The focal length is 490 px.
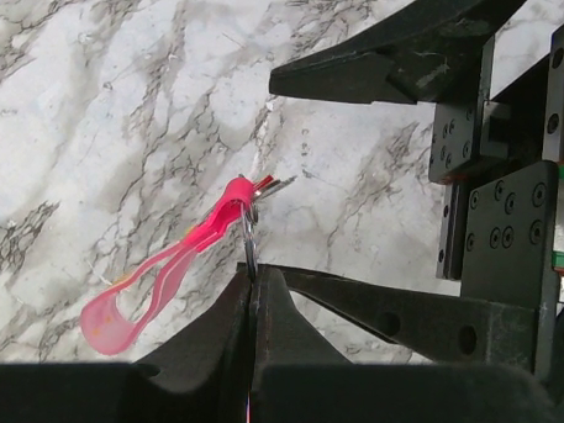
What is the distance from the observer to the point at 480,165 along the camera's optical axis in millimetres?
184

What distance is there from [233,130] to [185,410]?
1.221ft

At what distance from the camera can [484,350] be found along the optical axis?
0.389 ft

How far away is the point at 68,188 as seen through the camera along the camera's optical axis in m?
0.379

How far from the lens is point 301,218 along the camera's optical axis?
404 mm

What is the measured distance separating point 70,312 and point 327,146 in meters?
0.246

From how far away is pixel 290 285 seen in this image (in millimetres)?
188

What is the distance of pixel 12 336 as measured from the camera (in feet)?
1.180

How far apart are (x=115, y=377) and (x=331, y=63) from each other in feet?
0.598

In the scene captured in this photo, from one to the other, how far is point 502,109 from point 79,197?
31.5 centimetres

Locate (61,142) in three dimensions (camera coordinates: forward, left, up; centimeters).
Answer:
(38.3, 17.6, 5.5)

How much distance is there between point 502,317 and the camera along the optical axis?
11.9cm

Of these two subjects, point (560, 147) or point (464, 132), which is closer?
point (560, 147)

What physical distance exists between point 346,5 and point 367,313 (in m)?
0.351

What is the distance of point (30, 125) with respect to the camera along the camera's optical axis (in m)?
0.381

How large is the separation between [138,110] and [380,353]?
0.926 feet

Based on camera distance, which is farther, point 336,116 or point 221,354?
point 336,116

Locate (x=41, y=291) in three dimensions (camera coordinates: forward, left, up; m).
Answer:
(0.367, 0.184, -0.061)

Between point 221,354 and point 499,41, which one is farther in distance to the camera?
point 499,41

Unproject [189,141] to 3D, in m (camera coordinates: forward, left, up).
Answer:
(0.398, 0.076, 0.058)

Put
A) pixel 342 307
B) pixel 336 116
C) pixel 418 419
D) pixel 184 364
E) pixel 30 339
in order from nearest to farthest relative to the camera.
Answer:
pixel 418 419 → pixel 184 364 → pixel 342 307 → pixel 30 339 → pixel 336 116

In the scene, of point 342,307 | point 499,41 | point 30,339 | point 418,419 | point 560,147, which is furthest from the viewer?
point 499,41

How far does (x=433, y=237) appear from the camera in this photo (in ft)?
1.372
